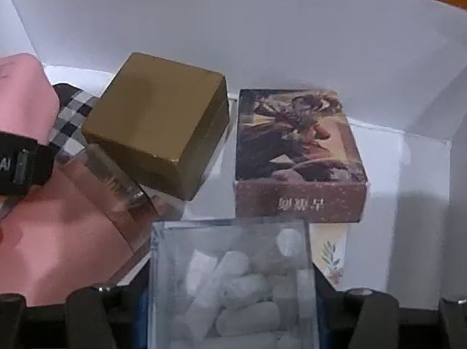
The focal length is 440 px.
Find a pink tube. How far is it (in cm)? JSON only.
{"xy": [12, 105], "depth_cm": 17.3}
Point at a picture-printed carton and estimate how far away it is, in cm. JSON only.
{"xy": [300, 152], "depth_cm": 19.2}
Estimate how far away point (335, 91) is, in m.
0.237
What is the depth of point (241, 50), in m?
0.232
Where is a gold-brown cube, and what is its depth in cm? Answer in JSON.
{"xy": [159, 123], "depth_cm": 21.0}
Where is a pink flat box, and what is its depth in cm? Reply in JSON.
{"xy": [76, 240], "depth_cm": 18.0}
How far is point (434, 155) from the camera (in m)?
0.238
